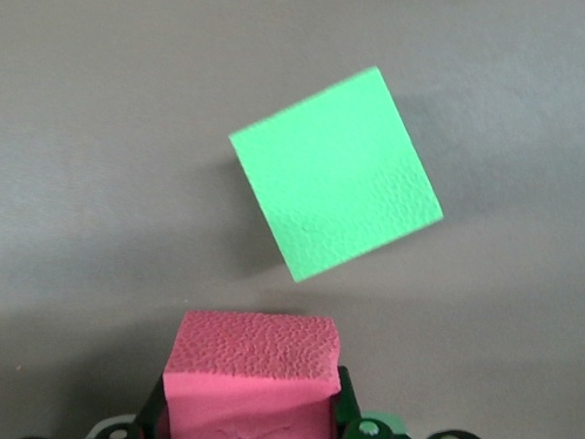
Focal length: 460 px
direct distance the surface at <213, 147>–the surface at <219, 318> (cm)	9.6
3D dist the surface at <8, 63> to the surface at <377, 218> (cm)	20.4
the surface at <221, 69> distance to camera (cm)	22.6
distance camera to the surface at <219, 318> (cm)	16.7
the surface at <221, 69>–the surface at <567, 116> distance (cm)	17.1
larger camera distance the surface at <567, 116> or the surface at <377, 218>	surface at <567, 116>
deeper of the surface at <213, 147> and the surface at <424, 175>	surface at <213, 147>
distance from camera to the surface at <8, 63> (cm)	23.0
